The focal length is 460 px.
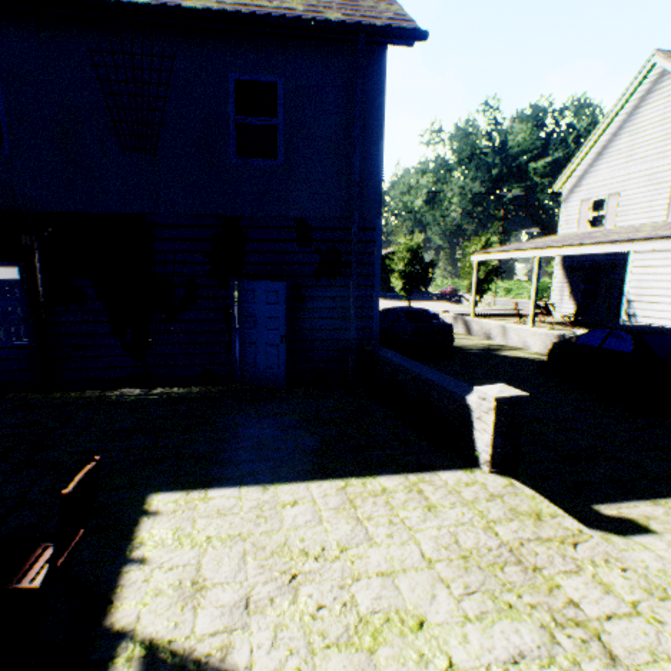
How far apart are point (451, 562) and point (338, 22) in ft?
31.1

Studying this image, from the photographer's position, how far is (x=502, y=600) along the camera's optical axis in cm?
329

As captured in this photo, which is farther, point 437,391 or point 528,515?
point 437,391

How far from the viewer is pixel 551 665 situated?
8.93 ft

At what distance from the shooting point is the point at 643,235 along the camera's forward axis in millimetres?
16337

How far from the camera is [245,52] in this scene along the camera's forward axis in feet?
29.6

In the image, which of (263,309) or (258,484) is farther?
(263,309)

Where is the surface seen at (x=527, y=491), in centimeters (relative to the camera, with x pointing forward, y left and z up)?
(507, -210, -173)

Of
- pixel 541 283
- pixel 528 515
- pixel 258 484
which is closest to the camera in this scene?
pixel 528 515

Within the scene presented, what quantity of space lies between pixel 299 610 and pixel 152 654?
1000 millimetres

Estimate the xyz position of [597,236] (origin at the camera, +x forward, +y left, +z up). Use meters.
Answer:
(19.66, -10.51, 3.89)

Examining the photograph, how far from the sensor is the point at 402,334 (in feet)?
54.2

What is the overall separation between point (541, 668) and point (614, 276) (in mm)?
23841

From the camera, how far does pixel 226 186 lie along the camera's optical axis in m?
9.23

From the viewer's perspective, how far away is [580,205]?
985 inches

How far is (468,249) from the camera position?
40.7m

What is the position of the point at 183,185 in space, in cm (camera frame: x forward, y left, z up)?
(903, 298, 290)

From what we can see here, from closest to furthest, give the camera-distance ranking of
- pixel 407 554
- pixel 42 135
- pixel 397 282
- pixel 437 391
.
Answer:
pixel 407 554 < pixel 437 391 < pixel 42 135 < pixel 397 282

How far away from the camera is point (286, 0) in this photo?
9640 mm

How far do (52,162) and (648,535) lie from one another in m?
10.7

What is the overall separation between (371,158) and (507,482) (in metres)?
7.12

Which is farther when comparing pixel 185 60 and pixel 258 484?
pixel 185 60

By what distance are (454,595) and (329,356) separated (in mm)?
7073
